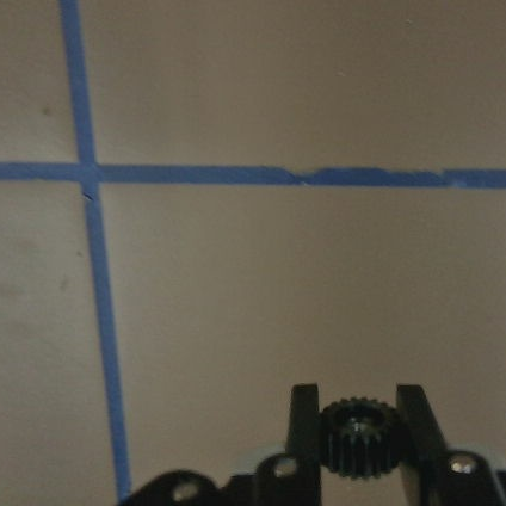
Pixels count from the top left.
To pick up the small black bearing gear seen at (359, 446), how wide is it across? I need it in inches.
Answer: 0.7 inches
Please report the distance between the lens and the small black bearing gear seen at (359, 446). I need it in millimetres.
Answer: 126 millimetres
